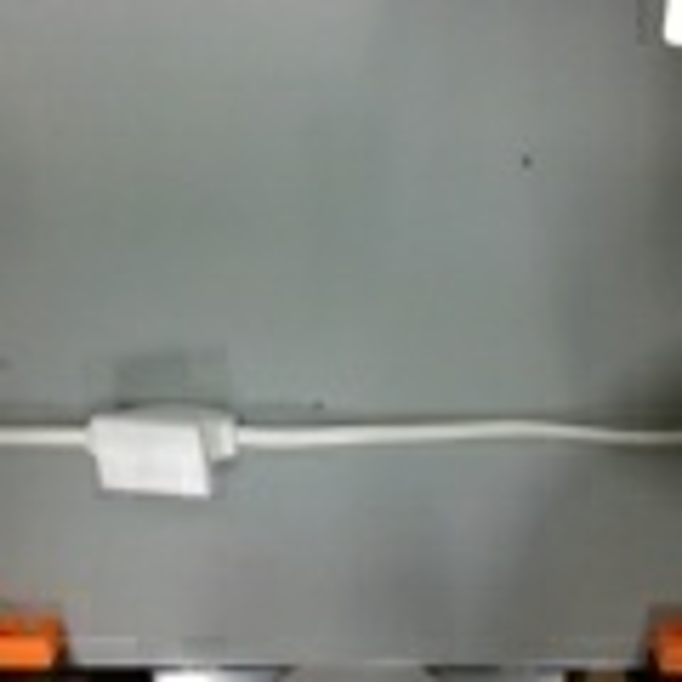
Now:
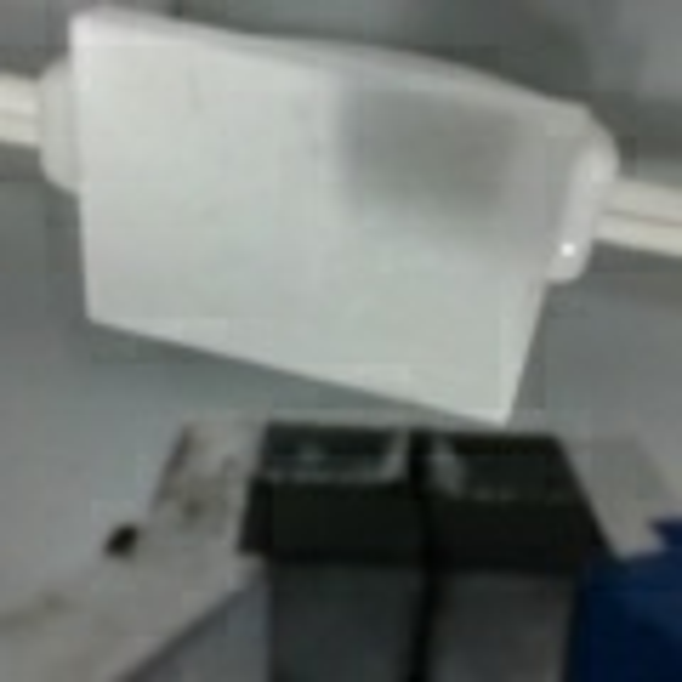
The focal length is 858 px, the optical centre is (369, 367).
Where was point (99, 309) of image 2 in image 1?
[103, 484]
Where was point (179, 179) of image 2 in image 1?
[116, 450]
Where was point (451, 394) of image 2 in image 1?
[193, 491]
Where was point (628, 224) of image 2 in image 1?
[242, 439]
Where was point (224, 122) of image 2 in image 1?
[124, 437]
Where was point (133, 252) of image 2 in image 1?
[109, 469]
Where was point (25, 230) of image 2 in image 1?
[83, 466]
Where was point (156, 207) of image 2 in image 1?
[112, 457]
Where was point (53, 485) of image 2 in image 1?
[100, 552]
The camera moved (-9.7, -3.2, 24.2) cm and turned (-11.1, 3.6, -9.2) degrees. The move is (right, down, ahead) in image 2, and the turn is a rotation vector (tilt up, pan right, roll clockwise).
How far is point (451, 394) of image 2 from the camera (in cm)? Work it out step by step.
Same point in image 1: (193, 491)
Lens distortion: small
With the camera's turn undone = (193, 491) rotated by (11.1, -3.6, 9.2) degrees = (133, 291)
Disparity in x = 133 - 451 = -318 px
Pixels from centre = 133 - 369 = -236 px
Depth = (focal length × move right - pixels from centre × move ahead) / disparity = (858 × (-9.7) - (-236) × 24.2) / (-318) = (-8322.6 - (-5711.2)) / (-318) = -2611.4 / (-318) = 8.2 cm
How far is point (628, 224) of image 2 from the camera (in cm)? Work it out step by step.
Same point in image 1: (242, 439)
Lens distortion: small
With the camera's turn undone = (242, 439) rotated by (11.1, -3.6, 9.2) degrees = (189, 247)
Disparity in x = 189 - 628 = -439 px
Pixels from centre = 189 - 369 = -180 px
Depth = (focal length × move right - pixels from centre × move ahead) / disparity = (858 × (-9.7) - (-180) × 24.2) / (-439) = (-8322.6 - (-4356)) / (-439) = -3966.6 / (-439) = 9.0 cm
